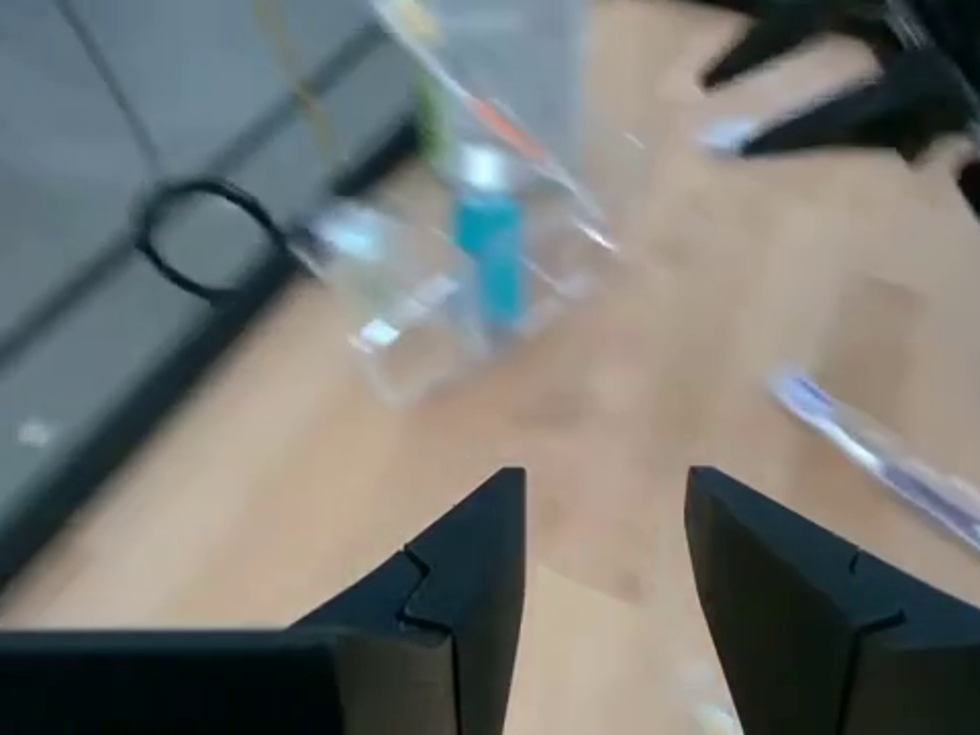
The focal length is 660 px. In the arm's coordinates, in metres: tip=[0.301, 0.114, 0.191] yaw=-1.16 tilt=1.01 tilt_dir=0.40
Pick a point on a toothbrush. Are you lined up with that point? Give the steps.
Toothbrush: pixel (844, 425)
Where the gripper would land if it went straight down: (562, 721)
Error right in the picture ≈ 0.150 m
Error up in the picture ≈ 0.136 m
Picture right, in the arm's axes = (cos(yaw), sin(yaw)) = (cos(-1.16), sin(-1.16)) = (0.399, -0.917)
Picture up, in the arm's axes = (-sin(yaw), cos(yaw)) = (0.917, 0.399)
Move = error right × picture right + error up × picture up = 0.150 × (0.399, -0.917) + 0.136 × (0.917, 0.399) = (0.185, -0.083) m
New position = tip + move = (0.301, 0.114) + (0.185, -0.083) = (0.486, 0.031) m
Distance to move = √(0.185² + (-0.083)²) = 0.203 m
Lined up (within 0.02 m)? 0.203 ≥ 0.02, so no
